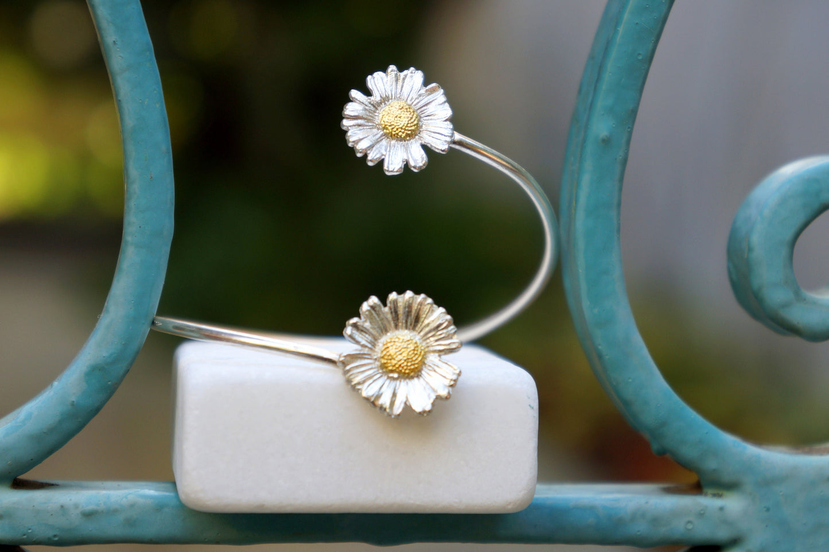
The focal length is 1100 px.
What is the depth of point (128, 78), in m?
0.16
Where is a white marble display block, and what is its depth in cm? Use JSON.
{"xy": [347, 438], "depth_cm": 15.9}
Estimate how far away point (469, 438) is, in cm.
16.2
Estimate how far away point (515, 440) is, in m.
0.16
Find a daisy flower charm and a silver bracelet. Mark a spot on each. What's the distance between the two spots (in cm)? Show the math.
Daisy flower charm: at (400, 354), depth ≈ 16.4 cm
Silver bracelet: at (408, 314), depth ≈ 16.6 cm
Gap across the image ≈ 0.6 cm
Depth gap = 16.6 − 16.4 = 0.2 cm
Total distance = √(gap across the image² + depth gap²) = √(0.6² + 0.2²) = 0.6 cm
